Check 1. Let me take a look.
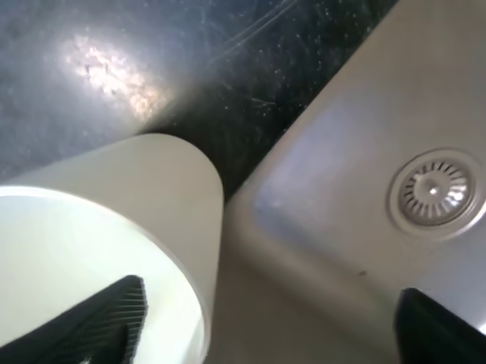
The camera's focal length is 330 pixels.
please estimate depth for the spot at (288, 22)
5.0 inches
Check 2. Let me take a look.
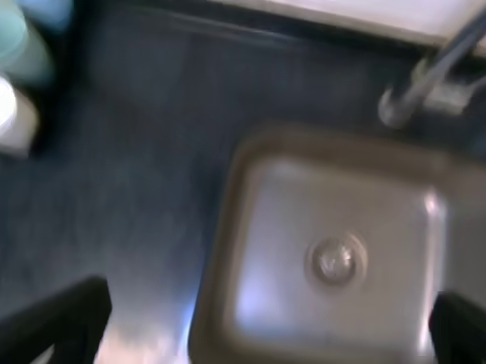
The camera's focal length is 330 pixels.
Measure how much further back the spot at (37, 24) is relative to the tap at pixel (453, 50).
5.1 inches
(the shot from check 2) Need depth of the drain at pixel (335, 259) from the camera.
17.1 inches
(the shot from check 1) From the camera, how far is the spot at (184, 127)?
5.9 inches
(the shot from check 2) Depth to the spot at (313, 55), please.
18.9 inches
